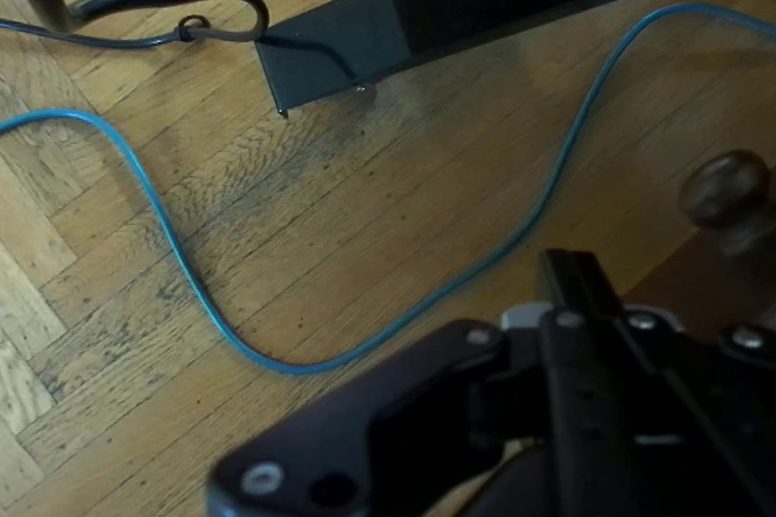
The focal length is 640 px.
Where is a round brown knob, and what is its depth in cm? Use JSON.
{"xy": [728, 205], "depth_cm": 18.4}
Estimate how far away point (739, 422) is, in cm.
9.1
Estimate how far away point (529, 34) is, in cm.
67.3
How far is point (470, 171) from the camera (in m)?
0.67
